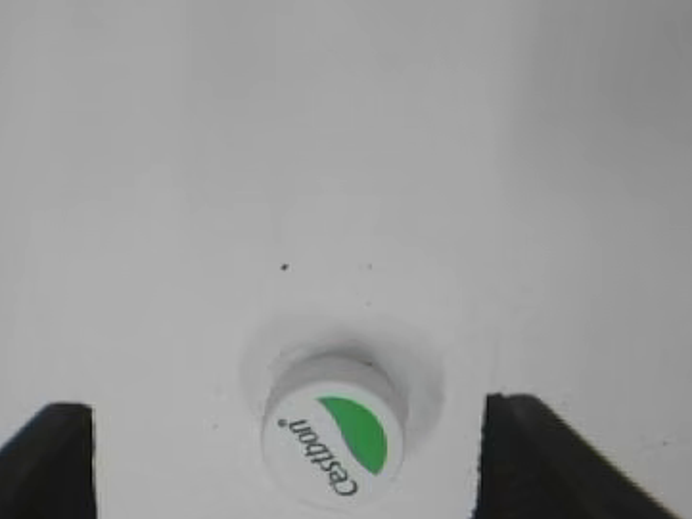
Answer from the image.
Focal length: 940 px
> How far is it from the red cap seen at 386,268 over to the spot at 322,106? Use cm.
no red cap in this image
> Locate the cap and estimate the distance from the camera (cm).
330,441, 20.2cm
